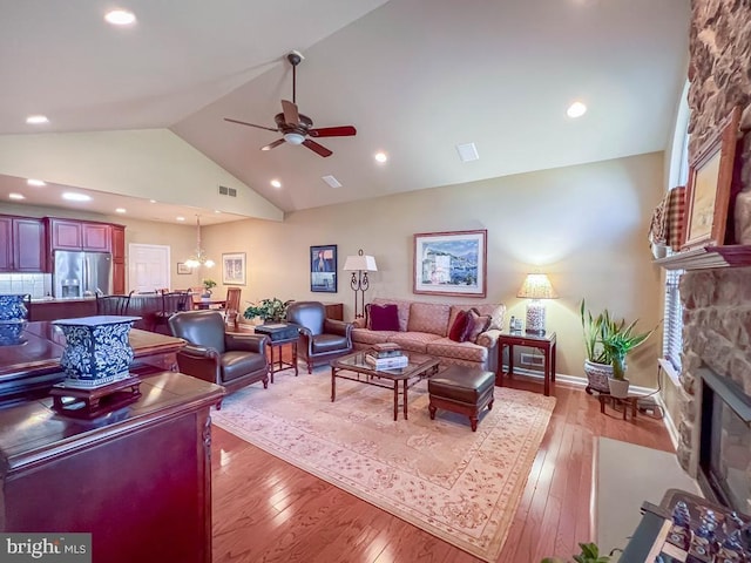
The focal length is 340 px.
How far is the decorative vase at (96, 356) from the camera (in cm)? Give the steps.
Endpoints: (55, 321), (138, 320)
Real span ≈ 27.0 cm
Span in pixels = √((138 - 55)² + (321 - 320)²) = 83 px
Depth = focal length × real span / span in pixels = 340 × 27.0 / 83 = 110.6 cm
